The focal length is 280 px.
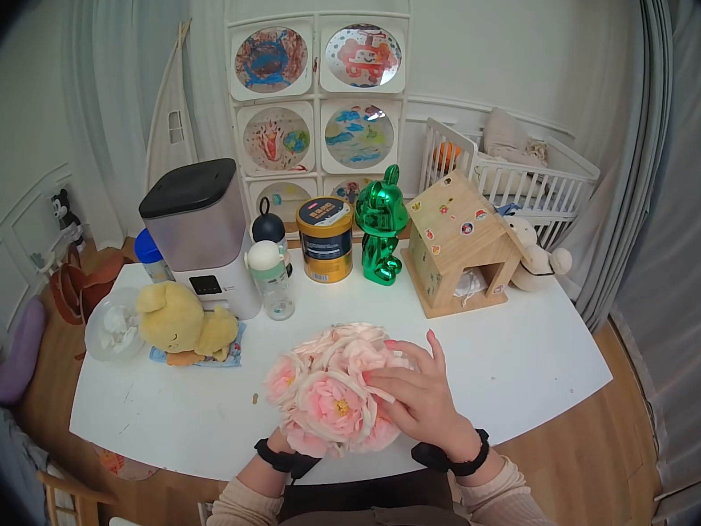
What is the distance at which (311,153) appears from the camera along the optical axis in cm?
153.9

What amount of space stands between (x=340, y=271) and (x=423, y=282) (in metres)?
0.201

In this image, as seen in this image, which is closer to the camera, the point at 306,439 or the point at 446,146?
the point at 306,439

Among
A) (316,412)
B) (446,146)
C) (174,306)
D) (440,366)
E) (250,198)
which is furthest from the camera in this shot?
(250,198)

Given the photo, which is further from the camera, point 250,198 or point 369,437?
point 250,198

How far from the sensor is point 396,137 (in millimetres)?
1502

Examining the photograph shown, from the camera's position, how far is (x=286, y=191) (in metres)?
1.762

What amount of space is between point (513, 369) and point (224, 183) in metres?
0.677

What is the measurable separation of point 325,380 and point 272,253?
29.2 centimetres

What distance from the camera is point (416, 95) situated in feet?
4.335

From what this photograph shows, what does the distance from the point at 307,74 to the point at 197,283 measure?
49.41 inches

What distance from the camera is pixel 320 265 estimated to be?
0.643 meters

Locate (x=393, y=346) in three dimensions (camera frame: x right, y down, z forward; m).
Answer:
(0.046, 0.092, 0.290)

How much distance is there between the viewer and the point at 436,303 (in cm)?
59.5

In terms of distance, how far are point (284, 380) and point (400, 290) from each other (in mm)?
420

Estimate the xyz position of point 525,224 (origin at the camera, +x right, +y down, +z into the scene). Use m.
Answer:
(0.487, -0.107, 0.649)

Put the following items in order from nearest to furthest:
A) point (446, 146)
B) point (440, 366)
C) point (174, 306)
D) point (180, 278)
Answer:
1. point (440, 366)
2. point (174, 306)
3. point (180, 278)
4. point (446, 146)

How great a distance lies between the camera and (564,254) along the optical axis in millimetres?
549

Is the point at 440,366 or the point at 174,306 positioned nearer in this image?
the point at 440,366

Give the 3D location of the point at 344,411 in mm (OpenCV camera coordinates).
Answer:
(-7, 149, 246)

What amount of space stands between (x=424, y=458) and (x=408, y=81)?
63.38 inches

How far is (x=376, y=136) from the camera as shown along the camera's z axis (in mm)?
1487

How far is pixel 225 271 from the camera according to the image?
19.39 inches
